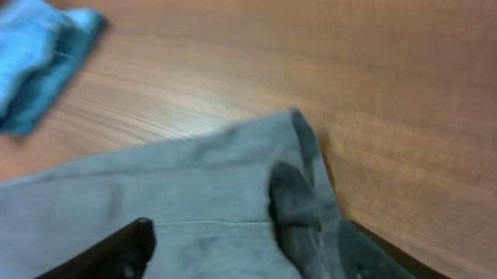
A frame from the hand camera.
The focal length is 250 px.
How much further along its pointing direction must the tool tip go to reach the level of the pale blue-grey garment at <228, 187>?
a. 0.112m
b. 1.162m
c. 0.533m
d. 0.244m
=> a
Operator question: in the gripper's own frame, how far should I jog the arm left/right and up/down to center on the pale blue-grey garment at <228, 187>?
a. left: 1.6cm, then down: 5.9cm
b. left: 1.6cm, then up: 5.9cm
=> a
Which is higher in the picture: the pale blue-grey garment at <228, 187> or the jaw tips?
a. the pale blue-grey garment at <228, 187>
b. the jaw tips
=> a
